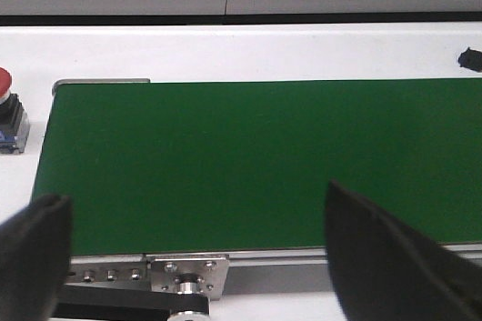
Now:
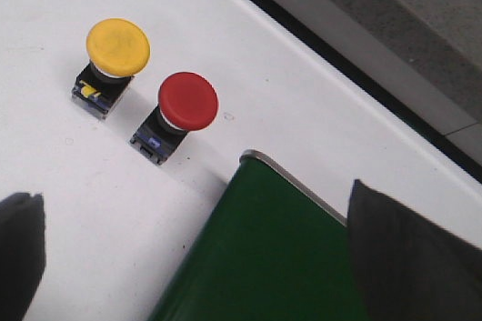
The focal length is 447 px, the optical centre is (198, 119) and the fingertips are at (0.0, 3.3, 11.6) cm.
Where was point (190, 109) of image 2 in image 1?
out of view
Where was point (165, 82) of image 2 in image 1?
out of view
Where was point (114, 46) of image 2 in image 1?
out of view
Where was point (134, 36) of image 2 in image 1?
out of view
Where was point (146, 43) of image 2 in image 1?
out of view
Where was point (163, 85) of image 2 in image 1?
out of view
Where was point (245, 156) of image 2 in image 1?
[54, 89]
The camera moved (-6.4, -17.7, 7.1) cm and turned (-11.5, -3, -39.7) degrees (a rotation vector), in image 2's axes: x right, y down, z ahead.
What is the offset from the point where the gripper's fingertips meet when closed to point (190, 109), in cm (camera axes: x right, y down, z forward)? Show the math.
In image 1: out of view, so can't triangulate
Estimated depth ≈ 26.8 cm
Right of the camera = (x − centre x) × depth / focal length = (190 − 198) × 26.8 / 447 = -0.5 cm
Down from the camera = (y − centre y) × depth / focal length = (109 − 119) × 26.8 / 447 = -0.6 cm
From the fingertips = (right, down, depth) − fingertips = (-0.5, -0.6, 26.8) − (0.0, 3.3, 11.6) = (-0.5, -3.9, 15.2) cm
Is that point where the fingertips would close? no
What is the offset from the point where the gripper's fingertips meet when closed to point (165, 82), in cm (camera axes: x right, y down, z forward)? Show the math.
In image 1: out of view, so can't triangulate
Estimated depth ≈ 27.2 cm
Right of the camera = (x − centre x) × depth / focal length = (165 − 198) × 27.2 / 447 = -2.0 cm
Down from the camera = (y − centre y) × depth / focal length = (82 − 119) × 27.2 / 447 = -2.3 cm
From the fingertips = (right, down, depth) − fingertips = (-2.0, -2.3, 27.2) − (0.0, 3.3, 11.6) = (-2.0, -5.6, 15.6) cm
Is that point where the fingertips would close? no
